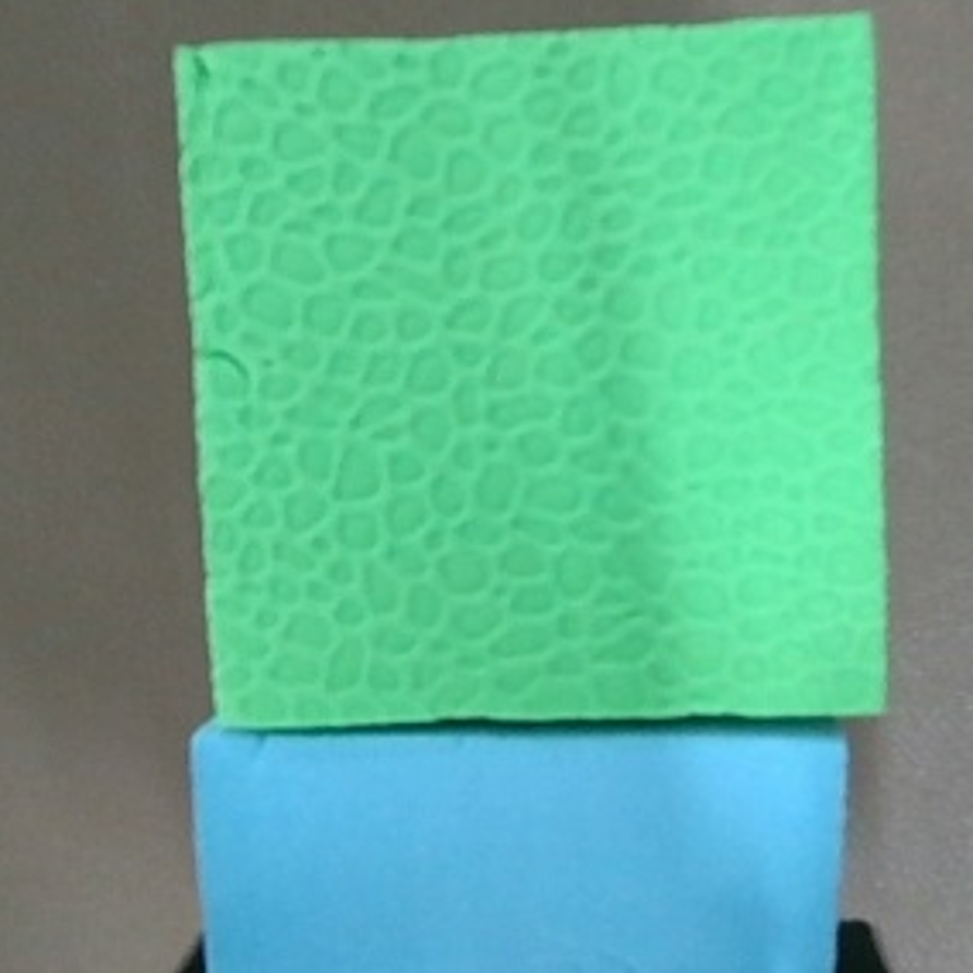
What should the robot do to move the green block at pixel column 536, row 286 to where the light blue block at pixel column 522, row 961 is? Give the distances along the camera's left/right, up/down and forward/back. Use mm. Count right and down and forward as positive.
(-2, +59, +7)
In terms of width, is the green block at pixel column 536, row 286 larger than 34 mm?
Yes
